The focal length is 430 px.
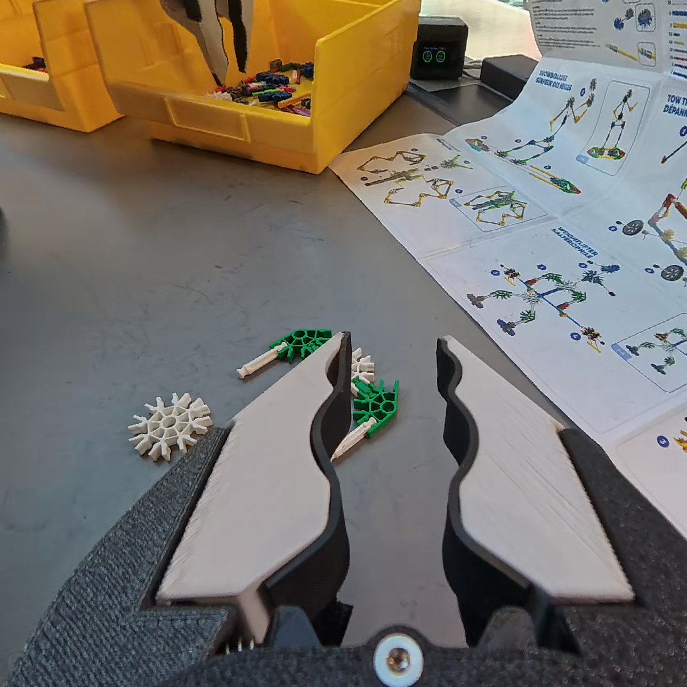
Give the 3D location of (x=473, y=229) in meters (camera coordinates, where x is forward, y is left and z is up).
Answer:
(0.353, -0.111, 0.091)

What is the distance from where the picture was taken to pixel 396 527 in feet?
0.603

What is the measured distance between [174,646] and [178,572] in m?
0.012

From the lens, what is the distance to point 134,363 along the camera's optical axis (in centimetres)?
26.5

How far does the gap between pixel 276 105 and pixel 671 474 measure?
0.531 m

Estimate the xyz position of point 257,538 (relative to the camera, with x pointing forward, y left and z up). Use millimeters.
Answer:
(71, 13, -33)

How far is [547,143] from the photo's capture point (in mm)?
438

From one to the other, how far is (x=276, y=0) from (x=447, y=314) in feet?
1.740

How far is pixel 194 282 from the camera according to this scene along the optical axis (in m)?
0.316

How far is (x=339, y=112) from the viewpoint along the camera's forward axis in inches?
16.33

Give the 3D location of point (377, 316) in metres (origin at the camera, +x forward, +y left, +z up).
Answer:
(0.285, -0.026, 0.015)

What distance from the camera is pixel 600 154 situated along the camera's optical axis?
386 mm

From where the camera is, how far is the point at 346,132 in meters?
0.446

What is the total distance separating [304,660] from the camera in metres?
0.049

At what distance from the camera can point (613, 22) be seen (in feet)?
1.145
